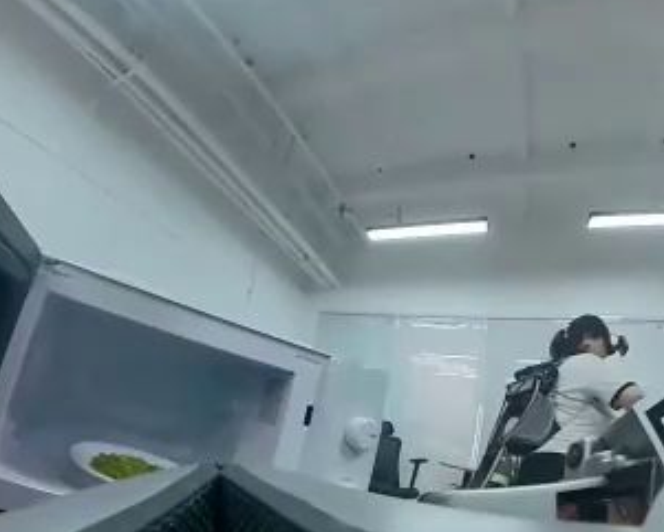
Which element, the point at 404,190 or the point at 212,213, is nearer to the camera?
the point at 212,213

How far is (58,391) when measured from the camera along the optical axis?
0.374m

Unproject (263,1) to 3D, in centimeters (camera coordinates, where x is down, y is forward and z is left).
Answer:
(-217.9, 234.3, 41.4)

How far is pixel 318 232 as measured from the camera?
4485 millimetres

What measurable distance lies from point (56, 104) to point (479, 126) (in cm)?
382.9

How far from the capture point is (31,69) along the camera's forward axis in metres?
1.541

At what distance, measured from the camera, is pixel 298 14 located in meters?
2.480

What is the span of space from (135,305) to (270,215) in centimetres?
326.4

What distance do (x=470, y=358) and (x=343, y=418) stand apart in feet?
12.998

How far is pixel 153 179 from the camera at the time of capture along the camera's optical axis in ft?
8.270

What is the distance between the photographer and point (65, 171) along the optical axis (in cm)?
180.8

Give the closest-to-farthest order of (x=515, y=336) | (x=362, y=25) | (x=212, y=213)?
(x=362, y=25)
(x=212, y=213)
(x=515, y=336)

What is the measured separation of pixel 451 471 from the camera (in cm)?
327.6

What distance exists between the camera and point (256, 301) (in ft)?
12.302

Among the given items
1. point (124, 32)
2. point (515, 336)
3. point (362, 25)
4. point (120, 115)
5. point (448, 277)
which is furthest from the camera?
point (448, 277)

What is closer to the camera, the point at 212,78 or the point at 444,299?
the point at 212,78

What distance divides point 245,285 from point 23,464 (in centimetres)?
345.4

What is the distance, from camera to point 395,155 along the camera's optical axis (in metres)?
3.848

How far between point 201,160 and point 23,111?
58.82 inches

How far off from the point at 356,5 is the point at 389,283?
321.7 cm

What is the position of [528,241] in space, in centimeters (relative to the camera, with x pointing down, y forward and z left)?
(-32.8, 429.8, -253.3)

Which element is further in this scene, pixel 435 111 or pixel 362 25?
pixel 435 111

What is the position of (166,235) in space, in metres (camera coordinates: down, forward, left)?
(-0.292, 2.635, 1.409)
